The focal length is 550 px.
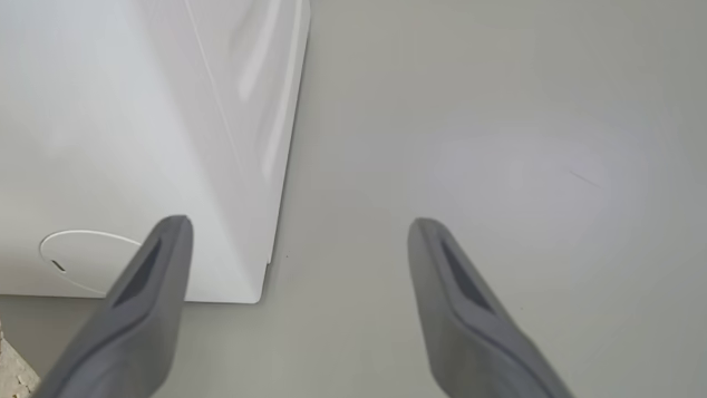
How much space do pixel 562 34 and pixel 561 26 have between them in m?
0.015

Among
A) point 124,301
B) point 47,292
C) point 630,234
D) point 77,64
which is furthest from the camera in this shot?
point 630,234

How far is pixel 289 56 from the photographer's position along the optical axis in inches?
23.28

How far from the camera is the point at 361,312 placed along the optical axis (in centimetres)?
47.9

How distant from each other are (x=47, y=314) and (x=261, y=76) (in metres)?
0.299

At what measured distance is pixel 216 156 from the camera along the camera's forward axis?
34.4 centimetres

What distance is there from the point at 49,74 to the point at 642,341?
459 mm

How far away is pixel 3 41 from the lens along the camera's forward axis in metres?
0.245

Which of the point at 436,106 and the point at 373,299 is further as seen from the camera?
the point at 436,106

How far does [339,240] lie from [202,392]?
18.6 cm

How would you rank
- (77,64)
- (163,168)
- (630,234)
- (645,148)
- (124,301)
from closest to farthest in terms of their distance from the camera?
1. (124,301)
2. (77,64)
3. (163,168)
4. (630,234)
5. (645,148)

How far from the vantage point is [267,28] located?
48.8 centimetres

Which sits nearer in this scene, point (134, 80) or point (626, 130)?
point (134, 80)

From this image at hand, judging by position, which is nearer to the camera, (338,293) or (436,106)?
(338,293)

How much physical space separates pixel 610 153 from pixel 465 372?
54.8cm

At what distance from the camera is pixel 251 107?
1.403ft

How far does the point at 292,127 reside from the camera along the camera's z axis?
625mm

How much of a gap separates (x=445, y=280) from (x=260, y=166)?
0.382 m

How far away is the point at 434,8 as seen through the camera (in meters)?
0.757

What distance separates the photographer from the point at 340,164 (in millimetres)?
589

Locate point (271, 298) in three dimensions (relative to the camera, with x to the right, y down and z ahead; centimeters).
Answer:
(-7.5, 9.0, 49.2)

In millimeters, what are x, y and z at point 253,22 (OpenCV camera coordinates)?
(-83, -146, 440)

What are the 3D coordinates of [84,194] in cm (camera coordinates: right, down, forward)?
(-17.8, -0.3, 34.0)
